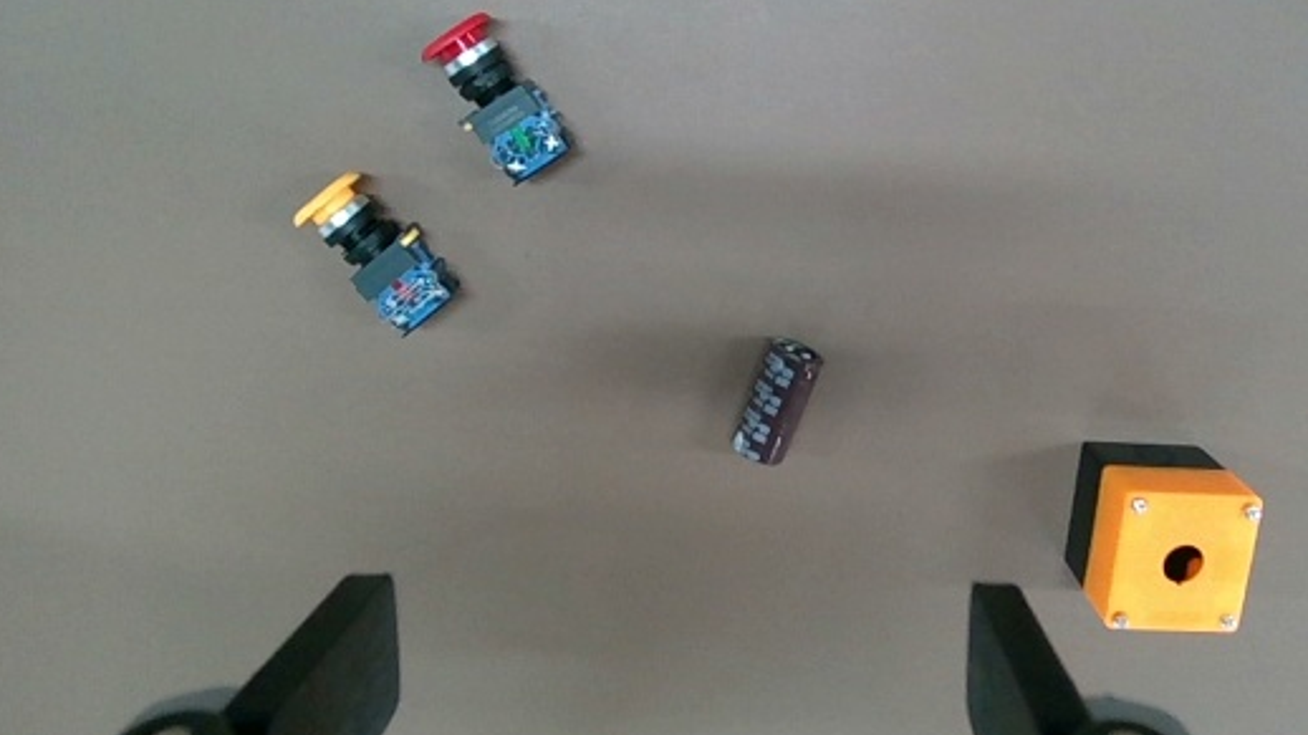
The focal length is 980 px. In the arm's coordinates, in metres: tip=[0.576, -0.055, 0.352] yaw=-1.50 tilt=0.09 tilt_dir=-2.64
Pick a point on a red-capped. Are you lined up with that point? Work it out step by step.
Red-capped: at (465, 34)
Where the gripper would land: (703, 235)
Offset right in the image ~ -0.109 m
Offset up in the image ~ 0.104 m
Image right, in the arm's axes = (cos(yaw), sin(yaw)) = (cos(-1.50), sin(-1.50)) = (0.071, -0.997)
Image up, in the arm's axes = (-sin(yaw), cos(yaw)) = (0.997, 0.071)
Move = offset right * image right + offset up * image up = -0.109 * (0.071, -0.997) + 0.104 * (0.997, 0.071) = (0.096, 0.116) m
New position = tip + move = (0.576, -0.055) + (0.096, 0.116) = (0.672, 0.061) m
Length of the move = sqrt(0.096**2 + 0.116**2) = 0.151 m
Lined up (within 0.02 m)? 0.151 >= 0.02, so no
